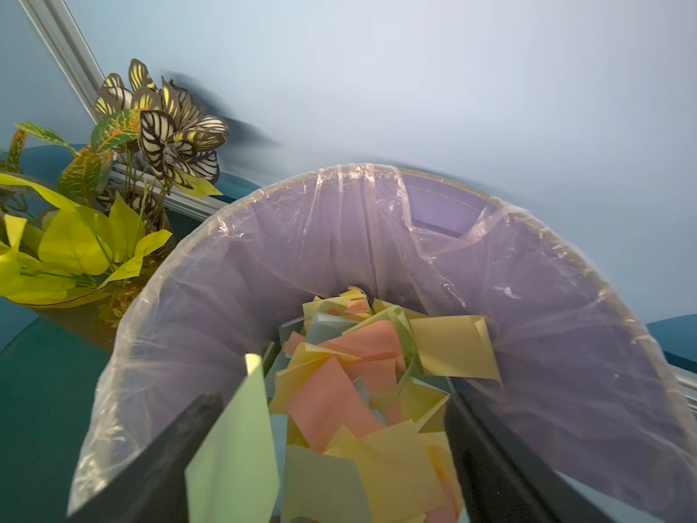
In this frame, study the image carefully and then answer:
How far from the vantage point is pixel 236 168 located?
16.67 inches

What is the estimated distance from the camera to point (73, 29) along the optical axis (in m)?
0.329

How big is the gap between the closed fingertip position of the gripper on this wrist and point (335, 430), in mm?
139

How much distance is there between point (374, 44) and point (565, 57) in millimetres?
142

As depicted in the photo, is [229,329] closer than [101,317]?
Yes

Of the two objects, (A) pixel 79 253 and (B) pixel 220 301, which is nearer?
(B) pixel 220 301

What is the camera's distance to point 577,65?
0.719 ft

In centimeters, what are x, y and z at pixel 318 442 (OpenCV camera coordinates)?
(-2.2, 12.1, 21.3)

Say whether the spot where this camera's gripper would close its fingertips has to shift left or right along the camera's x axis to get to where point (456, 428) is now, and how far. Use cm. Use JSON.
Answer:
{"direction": "right", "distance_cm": 3.4}

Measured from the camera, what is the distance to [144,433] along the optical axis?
10.6cm

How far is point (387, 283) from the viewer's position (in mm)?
274

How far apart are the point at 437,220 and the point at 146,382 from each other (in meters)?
0.194

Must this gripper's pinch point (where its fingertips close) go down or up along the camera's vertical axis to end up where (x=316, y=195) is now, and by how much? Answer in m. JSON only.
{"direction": "up", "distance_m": 0.093}

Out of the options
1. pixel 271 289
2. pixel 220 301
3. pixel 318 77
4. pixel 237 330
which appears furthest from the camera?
pixel 318 77

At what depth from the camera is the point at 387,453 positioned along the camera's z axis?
20.5 cm

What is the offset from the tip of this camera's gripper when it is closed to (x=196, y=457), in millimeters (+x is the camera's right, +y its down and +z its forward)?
(-37, -2, -23)

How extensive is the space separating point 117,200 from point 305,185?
0.222 meters

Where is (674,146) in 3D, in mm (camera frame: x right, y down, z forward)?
(245, -81, 236)

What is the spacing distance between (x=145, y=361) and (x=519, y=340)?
225 mm

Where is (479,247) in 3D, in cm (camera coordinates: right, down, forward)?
(9.1, -1.0, 21.4)

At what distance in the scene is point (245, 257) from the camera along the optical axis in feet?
0.630

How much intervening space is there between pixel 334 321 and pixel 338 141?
191mm

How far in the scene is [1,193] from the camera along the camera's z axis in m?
0.228

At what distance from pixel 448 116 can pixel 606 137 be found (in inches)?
4.77

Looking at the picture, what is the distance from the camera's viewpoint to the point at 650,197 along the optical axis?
0.877ft

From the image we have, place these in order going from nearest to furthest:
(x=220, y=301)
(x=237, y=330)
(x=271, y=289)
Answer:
(x=220, y=301) → (x=237, y=330) → (x=271, y=289)
